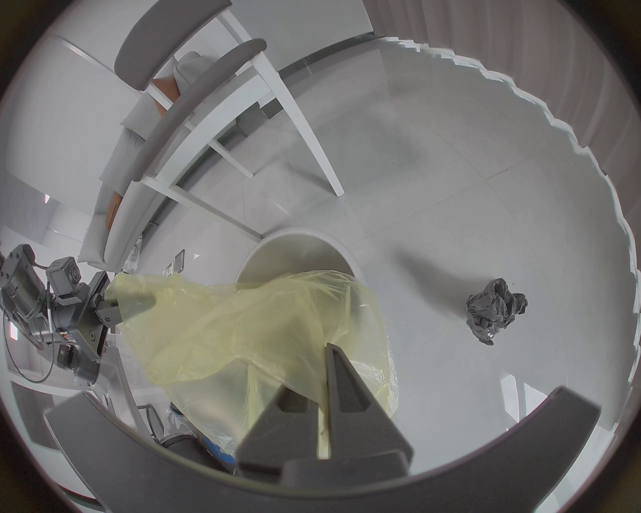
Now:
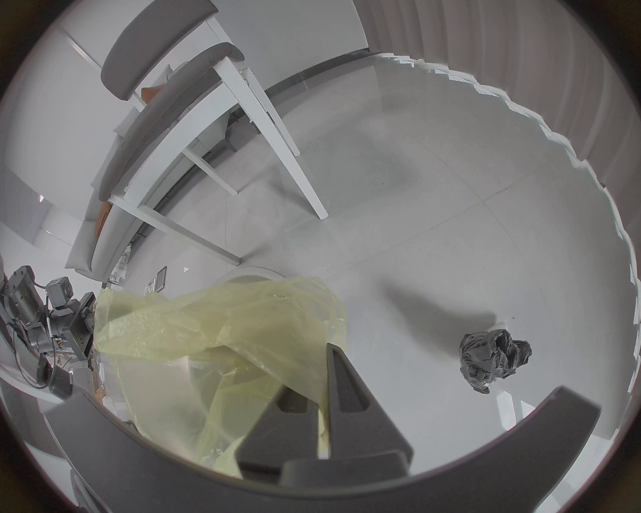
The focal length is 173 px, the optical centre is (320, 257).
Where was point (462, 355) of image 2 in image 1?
[468, 309]
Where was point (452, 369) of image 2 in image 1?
[458, 326]
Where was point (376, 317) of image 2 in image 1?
[390, 280]
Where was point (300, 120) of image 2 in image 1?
[310, 104]
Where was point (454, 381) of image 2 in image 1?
[461, 339]
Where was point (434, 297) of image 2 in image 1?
[441, 262]
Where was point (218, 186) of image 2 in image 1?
[233, 169]
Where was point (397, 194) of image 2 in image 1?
[407, 173]
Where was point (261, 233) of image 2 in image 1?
[280, 211]
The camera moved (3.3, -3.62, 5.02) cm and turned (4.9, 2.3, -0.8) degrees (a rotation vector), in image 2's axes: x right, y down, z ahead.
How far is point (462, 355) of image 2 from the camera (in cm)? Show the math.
In image 1: (468, 309)
Lens distortion: too large to triangulate
Depth by eye ≈ 21.2 cm
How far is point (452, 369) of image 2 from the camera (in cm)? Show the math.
In image 1: (458, 326)
Lens distortion: too large to triangulate
Depth by eye ≈ 25.8 cm
